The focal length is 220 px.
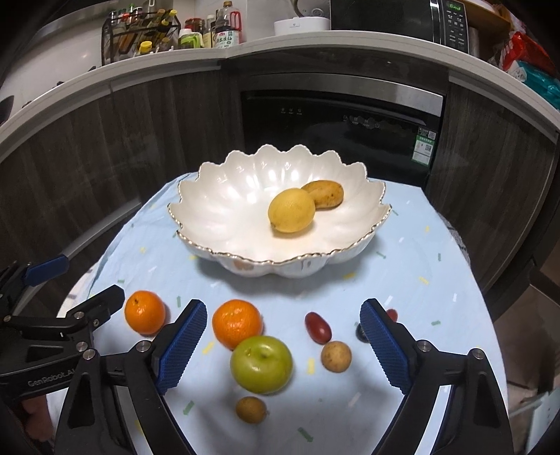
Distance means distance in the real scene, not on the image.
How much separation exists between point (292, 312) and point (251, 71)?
0.667m

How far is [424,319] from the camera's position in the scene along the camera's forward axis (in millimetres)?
184

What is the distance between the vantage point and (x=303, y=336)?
187mm

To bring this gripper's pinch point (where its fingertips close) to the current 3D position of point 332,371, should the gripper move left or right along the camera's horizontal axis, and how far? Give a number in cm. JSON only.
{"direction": "right", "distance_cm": 4.0}

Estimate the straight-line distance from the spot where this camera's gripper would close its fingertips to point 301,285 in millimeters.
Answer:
105

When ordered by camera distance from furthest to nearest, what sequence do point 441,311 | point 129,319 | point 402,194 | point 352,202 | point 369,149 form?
point 369,149, point 402,194, point 352,202, point 441,311, point 129,319

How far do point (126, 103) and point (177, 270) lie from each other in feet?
1.537

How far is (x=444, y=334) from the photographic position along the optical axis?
165mm

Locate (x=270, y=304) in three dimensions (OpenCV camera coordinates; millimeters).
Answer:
(-13, 65, 215)

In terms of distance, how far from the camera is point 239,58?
0.486m

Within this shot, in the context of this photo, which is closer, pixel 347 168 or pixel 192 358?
pixel 192 358

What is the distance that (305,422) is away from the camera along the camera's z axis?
0.125 m

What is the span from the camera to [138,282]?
22.7 cm

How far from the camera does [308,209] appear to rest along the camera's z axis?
0.260 m

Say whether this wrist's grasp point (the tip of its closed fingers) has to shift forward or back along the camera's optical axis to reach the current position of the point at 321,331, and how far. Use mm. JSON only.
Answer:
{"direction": "forward", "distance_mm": 48}

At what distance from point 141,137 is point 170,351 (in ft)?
1.923

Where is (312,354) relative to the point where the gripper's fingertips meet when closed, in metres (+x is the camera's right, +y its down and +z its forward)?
(0.025, 0.065, 0.044)

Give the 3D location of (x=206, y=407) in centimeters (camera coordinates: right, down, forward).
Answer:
(-6.4, 13.8, 13.1)

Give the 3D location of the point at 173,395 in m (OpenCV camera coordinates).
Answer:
(-0.096, 0.136, 0.134)

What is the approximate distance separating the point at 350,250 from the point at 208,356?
0.164 meters

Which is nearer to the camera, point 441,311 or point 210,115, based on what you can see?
point 441,311

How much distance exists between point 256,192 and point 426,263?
28.9 cm

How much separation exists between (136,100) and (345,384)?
2.218 feet

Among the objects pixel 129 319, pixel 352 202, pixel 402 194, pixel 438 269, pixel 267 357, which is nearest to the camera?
pixel 267 357

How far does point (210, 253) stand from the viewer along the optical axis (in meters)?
0.192

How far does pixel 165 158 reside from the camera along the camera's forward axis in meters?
0.526

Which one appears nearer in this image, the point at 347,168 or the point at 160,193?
the point at 347,168
